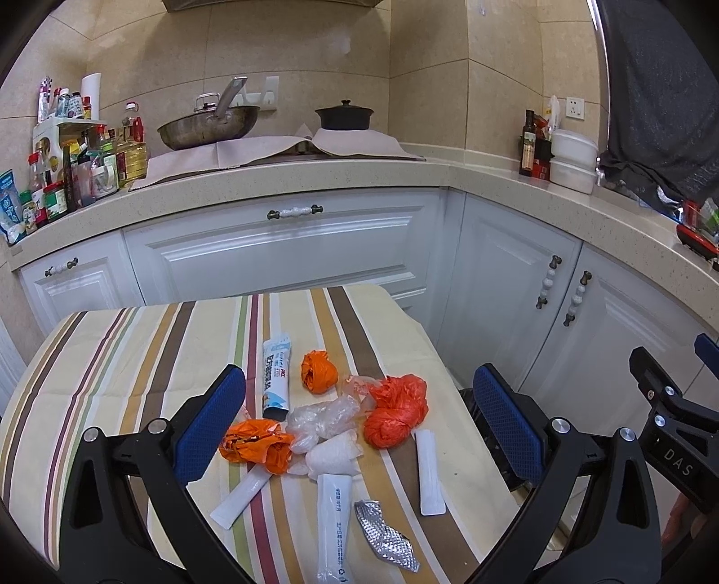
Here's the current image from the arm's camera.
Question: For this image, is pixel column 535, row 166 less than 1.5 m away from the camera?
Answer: Yes

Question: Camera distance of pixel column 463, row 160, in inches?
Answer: 29.0 in

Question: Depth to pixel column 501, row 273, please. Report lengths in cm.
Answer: 59.8 cm

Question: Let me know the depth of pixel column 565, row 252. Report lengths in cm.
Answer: 42.2 cm

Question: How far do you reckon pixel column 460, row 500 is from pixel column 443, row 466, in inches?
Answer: 1.6 in

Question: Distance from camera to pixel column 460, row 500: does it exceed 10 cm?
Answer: Yes

